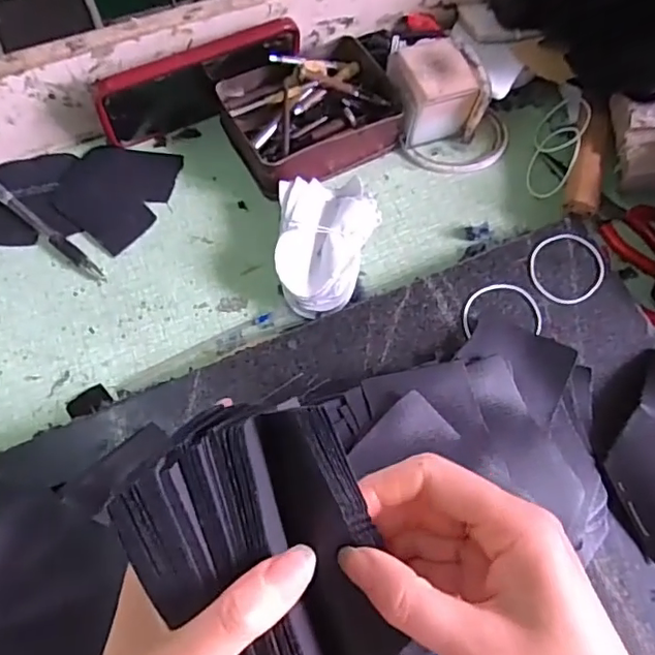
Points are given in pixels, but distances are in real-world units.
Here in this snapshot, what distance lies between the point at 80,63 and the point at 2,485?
29.4cm

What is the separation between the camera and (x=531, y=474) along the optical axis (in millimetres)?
354

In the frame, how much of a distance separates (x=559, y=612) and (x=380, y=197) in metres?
0.347

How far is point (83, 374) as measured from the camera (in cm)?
40.8

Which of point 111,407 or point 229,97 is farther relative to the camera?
point 229,97

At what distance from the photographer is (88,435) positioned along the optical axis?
1.211 ft

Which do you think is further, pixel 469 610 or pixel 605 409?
pixel 605 409

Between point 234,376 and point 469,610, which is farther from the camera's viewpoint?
point 234,376

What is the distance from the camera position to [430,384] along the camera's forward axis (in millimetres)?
360

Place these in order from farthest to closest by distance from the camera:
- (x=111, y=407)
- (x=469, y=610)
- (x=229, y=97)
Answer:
(x=229, y=97) > (x=111, y=407) > (x=469, y=610)

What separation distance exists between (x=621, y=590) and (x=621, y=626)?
0.065 feet

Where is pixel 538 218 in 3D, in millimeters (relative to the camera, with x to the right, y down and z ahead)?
(170, -88, 469)

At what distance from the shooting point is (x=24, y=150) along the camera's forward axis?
0.468 metres

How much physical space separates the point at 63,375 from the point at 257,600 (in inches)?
10.82

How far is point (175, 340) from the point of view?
1.381 ft

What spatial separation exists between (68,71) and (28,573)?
338mm

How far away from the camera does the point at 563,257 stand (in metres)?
0.435

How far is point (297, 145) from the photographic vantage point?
0.456 metres

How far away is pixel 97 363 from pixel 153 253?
0.093 meters

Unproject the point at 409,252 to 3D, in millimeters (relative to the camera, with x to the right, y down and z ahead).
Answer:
(65, -59, 458)

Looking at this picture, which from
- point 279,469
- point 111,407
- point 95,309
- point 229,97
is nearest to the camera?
point 279,469

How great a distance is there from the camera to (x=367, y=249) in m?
0.456

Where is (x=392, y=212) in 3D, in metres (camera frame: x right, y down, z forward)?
(0.052, -0.094, 0.473)
